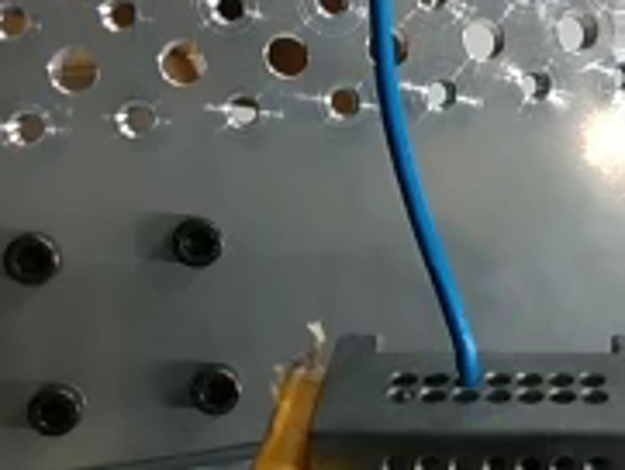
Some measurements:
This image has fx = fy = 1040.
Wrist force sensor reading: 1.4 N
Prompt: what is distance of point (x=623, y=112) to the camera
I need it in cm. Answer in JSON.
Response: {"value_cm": 21.5}

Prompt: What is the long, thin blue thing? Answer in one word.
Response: Wire

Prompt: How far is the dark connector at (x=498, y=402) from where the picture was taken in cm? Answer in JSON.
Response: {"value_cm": 11.7}

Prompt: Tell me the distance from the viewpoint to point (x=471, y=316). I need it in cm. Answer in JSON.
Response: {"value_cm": 21.9}

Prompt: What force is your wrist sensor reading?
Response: My wrist force sensor reads 1.4 N.

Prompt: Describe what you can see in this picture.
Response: A blue wire runs down into a dark connector with rows of small holes, in front of a grey metal plate with round holes and black bolts, with a worn orange-brown tip near the bottom.

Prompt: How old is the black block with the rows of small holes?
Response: Can't tell from a photo.

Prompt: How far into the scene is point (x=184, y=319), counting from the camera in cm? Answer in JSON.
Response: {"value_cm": 21.6}

